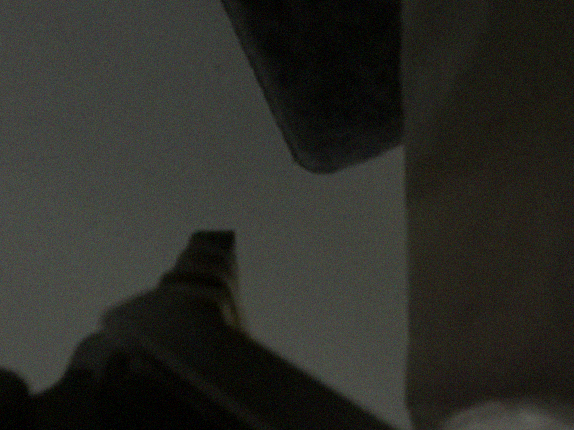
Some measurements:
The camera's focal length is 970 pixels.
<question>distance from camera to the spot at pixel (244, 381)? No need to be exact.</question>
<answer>105 millimetres.</answer>
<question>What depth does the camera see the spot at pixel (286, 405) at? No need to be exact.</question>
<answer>99 millimetres.</answer>
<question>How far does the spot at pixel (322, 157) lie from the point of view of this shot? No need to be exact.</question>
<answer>192 millimetres.</answer>
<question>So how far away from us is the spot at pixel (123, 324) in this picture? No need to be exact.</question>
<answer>123 millimetres.</answer>
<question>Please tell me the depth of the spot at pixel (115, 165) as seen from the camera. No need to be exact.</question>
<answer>228 millimetres.</answer>
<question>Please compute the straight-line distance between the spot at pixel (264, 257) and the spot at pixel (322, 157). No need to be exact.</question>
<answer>43 millimetres.</answer>
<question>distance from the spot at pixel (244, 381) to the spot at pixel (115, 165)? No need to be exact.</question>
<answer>132 millimetres.</answer>
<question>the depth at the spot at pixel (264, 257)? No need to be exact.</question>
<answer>227 millimetres.</answer>
